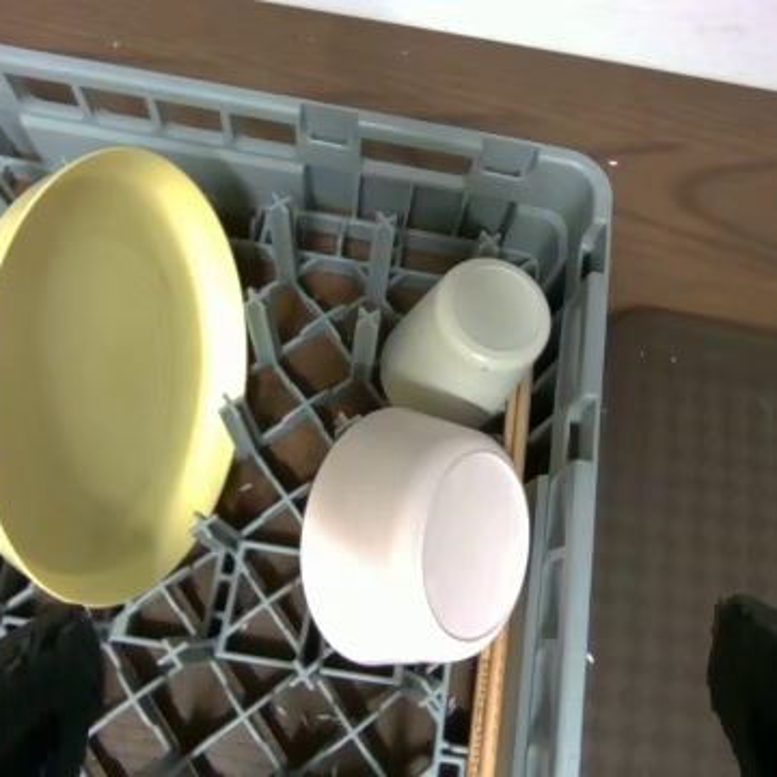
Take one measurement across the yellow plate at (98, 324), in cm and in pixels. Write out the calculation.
Actual size ≈ 17.1 cm
Edge pixels: (96, 154), (96, 605)
Size in pixels = 605 − 154 = 451 px
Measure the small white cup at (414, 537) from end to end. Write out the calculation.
Actual size ≈ 10.5 cm
Edge pixels: (414, 413), (414, 661)
Size in pixels = 661 − 413 = 248 px
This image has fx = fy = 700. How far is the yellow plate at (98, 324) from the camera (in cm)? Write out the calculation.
Distance from the camera = focal length × actual size ÷ size in pixels = 700 × 17.1 ÷ 451 = 26.5 cm
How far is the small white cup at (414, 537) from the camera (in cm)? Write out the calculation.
Distance from the camera = focal length × actual size ÷ size in pixels = 700 × 10.5 ÷ 248 = 29.6 cm
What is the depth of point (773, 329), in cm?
45.3
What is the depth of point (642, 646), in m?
0.382
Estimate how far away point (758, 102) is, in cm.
51.5
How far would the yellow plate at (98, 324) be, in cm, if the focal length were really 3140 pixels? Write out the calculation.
Distance from the camera = focal length × actual size ÷ size in pixels = 3140 × 17.1 ÷ 451 = 119.1 cm
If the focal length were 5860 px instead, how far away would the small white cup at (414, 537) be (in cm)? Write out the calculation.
Distance from the camera = focal length × actual size ÷ size in pixels = 5860 × 10.5 ÷ 248 = 248.1 cm
